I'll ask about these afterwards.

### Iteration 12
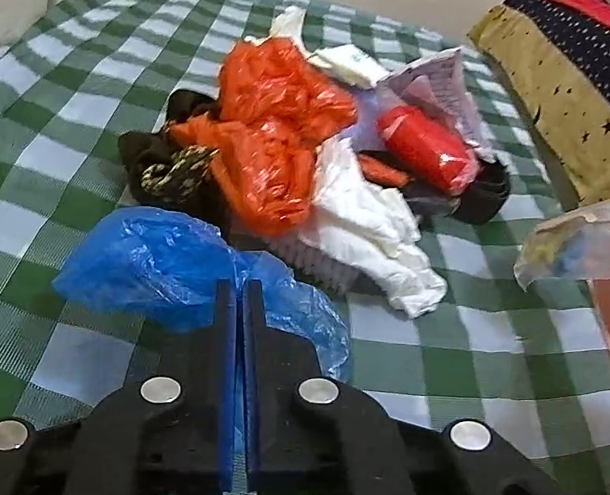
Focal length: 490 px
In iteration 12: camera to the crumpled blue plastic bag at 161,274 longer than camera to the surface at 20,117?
No.

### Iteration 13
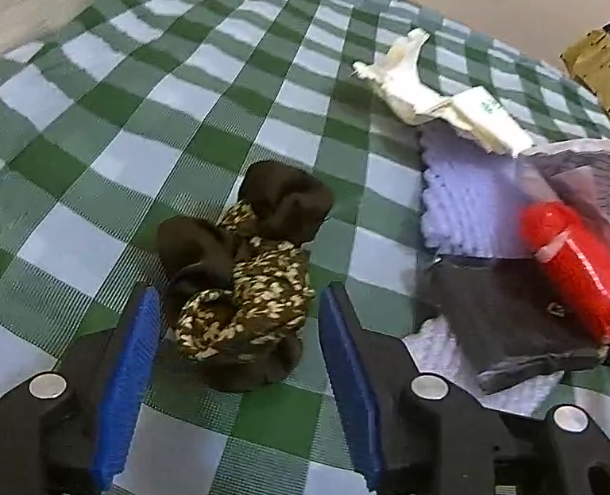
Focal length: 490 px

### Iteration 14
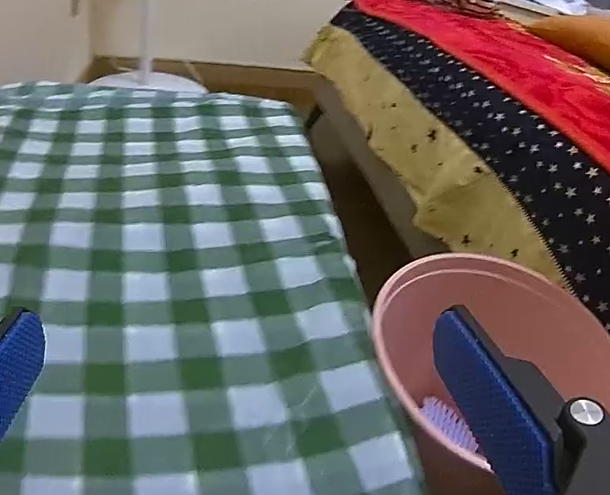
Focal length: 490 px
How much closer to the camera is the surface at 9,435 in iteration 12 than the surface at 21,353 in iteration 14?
1.2 in.
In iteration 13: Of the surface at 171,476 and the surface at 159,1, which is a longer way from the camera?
The surface at 159,1.
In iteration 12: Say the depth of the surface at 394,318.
~9.1 in.
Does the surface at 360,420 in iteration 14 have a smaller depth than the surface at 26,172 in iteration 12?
No.
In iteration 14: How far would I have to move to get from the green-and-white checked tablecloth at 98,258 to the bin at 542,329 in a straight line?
~16.8 in.
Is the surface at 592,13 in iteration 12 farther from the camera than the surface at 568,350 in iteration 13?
Yes.
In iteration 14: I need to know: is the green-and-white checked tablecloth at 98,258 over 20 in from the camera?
No.
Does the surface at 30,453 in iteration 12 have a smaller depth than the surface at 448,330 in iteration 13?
Yes.
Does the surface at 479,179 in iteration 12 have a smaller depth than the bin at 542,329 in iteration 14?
Yes.
